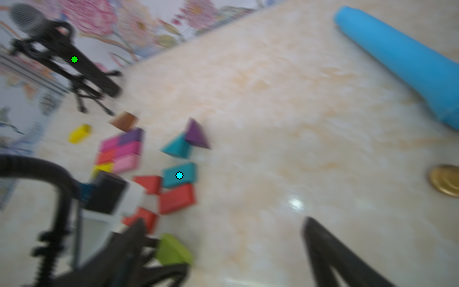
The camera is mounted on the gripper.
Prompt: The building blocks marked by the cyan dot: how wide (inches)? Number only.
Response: 1.3

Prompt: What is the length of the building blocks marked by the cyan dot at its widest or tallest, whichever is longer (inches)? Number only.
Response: 2.5

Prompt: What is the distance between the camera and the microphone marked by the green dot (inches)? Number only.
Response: 15.1

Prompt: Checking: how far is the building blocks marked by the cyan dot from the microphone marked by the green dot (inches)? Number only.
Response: 15.0

